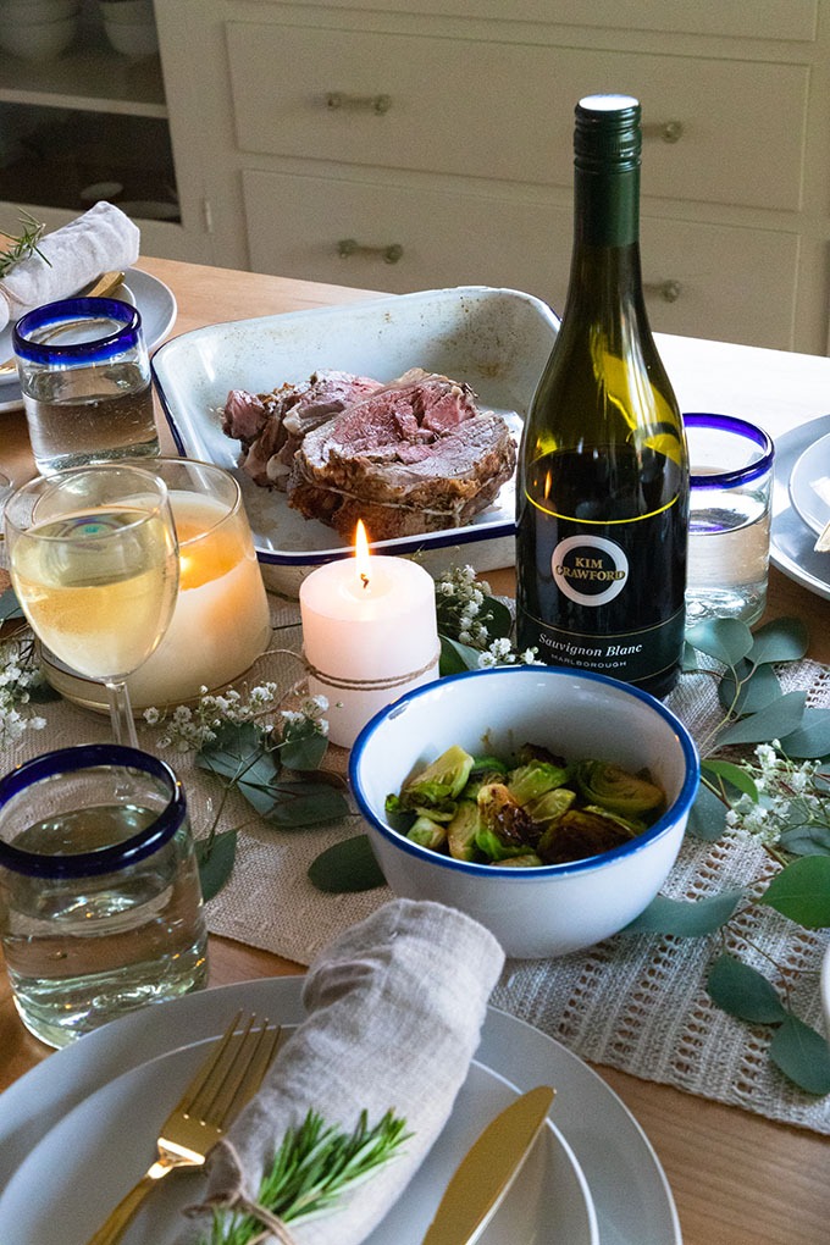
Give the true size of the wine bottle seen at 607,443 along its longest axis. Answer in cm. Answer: 28.7
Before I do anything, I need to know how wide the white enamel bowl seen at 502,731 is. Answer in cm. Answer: 14.9
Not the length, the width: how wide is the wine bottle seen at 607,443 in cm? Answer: 7.9
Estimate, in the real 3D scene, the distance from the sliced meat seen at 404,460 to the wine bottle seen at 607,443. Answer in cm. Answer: 17.5
